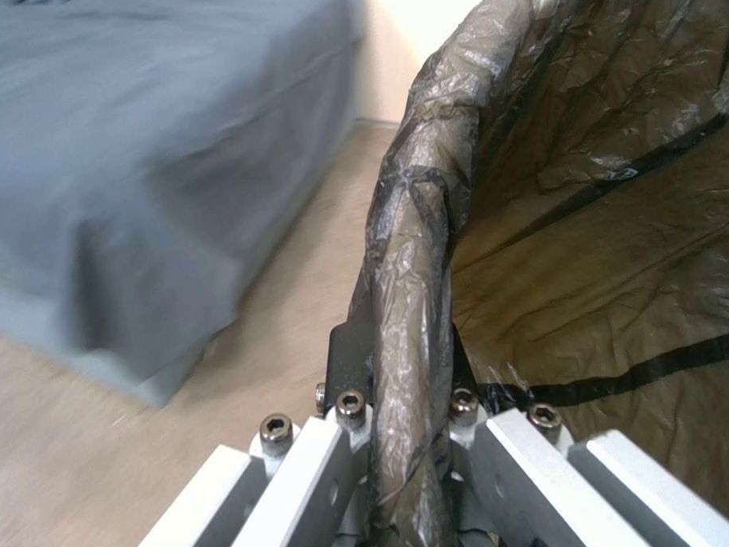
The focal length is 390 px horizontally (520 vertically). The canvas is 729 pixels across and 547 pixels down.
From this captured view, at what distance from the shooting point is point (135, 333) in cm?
41.9

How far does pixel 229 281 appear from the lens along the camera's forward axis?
478 millimetres

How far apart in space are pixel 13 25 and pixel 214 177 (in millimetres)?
485

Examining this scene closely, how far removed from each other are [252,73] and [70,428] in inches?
17.34

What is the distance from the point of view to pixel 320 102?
0.731m

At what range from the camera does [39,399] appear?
21.35 inches

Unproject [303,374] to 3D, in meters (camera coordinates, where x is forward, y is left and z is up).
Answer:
(0.578, 0.090, -0.113)

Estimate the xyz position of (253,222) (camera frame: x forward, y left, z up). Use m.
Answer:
(0.562, 0.160, 0.055)

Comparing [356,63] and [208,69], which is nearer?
[208,69]

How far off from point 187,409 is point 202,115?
30.4cm

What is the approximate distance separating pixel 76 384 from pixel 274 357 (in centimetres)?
29.3

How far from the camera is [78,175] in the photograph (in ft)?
1.150

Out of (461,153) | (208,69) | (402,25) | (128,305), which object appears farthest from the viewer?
(402,25)

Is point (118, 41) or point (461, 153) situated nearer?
point (461, 153)

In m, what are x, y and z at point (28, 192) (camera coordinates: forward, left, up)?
(0.354, 0.312, 0.057)

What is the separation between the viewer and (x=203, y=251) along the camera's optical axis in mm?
445

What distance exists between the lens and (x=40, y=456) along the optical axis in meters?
0.489

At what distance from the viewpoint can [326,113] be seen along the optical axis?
30.04 inches

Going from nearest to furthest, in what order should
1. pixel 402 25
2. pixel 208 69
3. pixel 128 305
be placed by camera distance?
pixel 128 305 → pixel 208 69 → pixel 402 25

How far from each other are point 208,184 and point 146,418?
0.892 ft

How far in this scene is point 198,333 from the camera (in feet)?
1.479

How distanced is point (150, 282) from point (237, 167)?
163 millimetres

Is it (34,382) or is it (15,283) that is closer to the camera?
(15,283)
